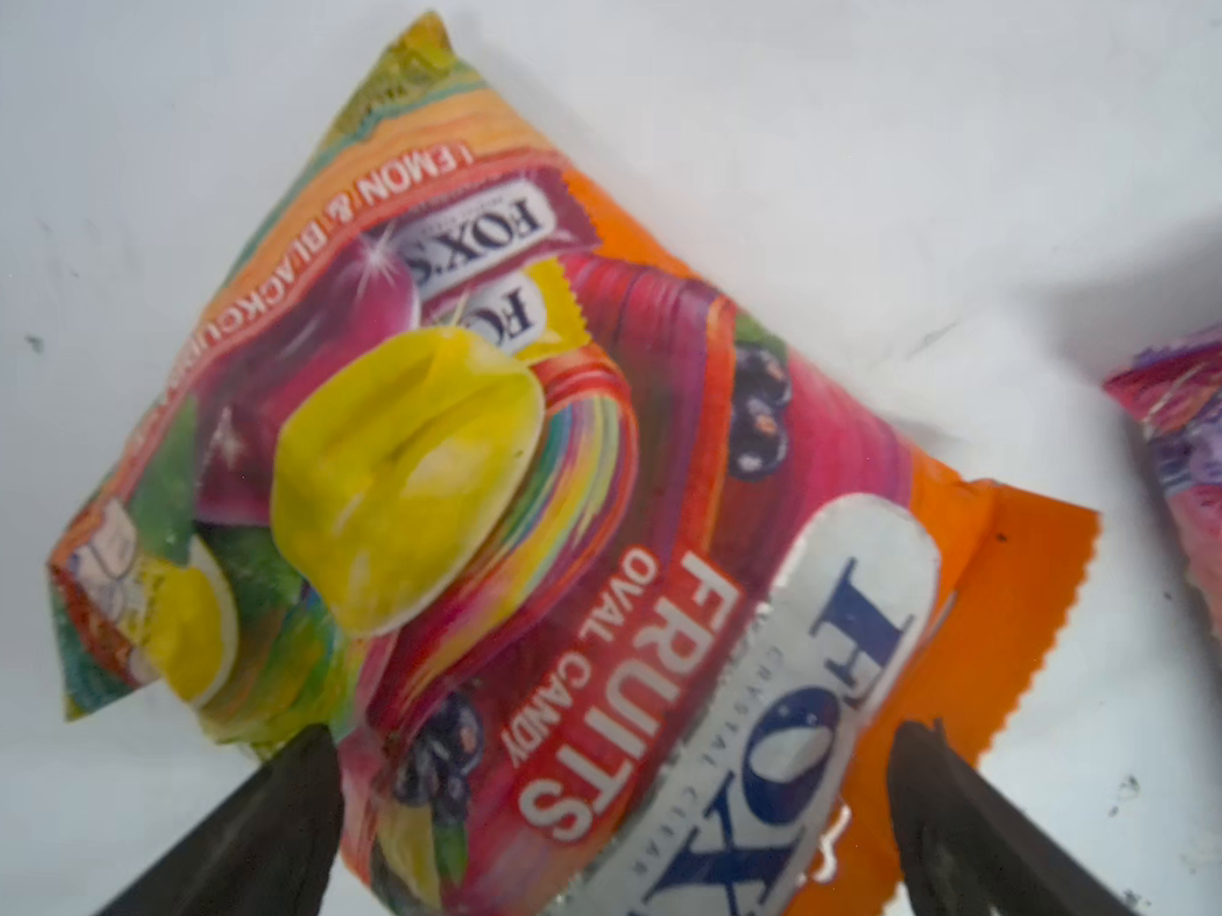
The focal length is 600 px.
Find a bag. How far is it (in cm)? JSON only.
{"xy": [492, 515], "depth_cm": 8.1}
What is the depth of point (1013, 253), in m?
0.129
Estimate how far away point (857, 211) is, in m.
0.126
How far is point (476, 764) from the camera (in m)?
0.085
